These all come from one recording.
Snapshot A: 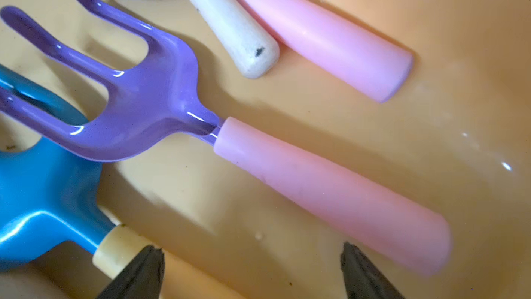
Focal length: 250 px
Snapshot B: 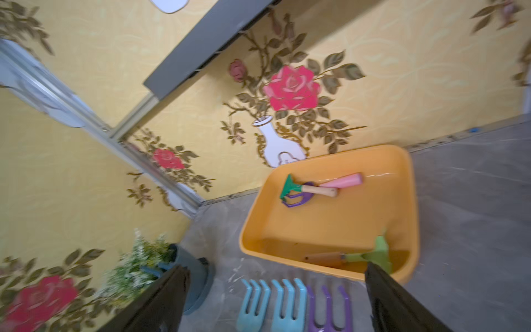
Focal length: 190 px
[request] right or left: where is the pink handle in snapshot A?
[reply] Right.
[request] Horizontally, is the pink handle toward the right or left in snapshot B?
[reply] Right.
